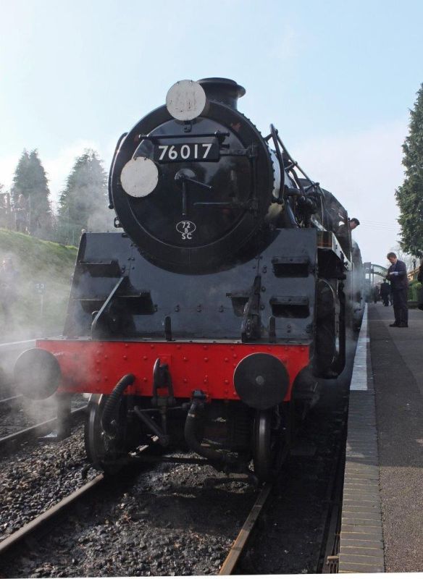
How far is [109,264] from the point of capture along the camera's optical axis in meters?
4.47

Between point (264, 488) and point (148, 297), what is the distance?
159 centimetres

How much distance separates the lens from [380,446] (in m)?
3.70

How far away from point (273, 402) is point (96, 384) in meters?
1.19

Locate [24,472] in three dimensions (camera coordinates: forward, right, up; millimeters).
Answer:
(4438, -1423, -1390)

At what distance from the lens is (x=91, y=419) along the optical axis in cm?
402

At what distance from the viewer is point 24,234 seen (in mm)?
24469

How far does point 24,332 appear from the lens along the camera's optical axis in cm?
1384

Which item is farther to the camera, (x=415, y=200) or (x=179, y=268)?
(x=415, y=200)

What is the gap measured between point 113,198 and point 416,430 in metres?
2.75

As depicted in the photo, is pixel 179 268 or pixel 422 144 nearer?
pixel 179 268

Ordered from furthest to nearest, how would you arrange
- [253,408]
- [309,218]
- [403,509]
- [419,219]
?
[419,219]
[309,218]
[253,408]
[403,509]

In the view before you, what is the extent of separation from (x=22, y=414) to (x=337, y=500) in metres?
4.15

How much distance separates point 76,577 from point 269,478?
1422 millimetres

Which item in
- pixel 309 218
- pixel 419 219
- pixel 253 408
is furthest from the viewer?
pixel 419 219

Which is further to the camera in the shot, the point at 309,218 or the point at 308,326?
the point at 309,218

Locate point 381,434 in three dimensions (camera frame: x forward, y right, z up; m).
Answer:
(3.92, 1.14, -0.97)

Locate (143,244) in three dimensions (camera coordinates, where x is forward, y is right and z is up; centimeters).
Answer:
(438, -51, 34)

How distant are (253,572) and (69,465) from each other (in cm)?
206

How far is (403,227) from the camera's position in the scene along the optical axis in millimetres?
34656

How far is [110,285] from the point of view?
446 centimetres

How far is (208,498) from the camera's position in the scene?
403 cm

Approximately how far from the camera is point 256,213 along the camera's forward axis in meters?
4.10
